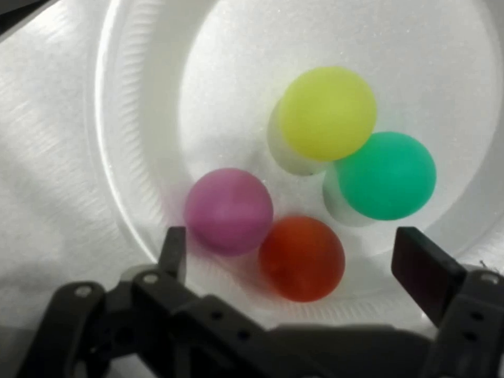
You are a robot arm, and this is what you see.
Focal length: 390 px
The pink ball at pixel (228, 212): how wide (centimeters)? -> approx. 3.8 centimeters
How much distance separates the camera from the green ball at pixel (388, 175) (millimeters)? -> approx. 159 millimeters
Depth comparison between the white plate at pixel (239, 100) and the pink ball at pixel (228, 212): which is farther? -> the white plate
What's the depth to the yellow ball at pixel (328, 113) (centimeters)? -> approx. 15.1 centimeters
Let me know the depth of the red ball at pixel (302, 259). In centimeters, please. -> approx. 16.4 centimeters
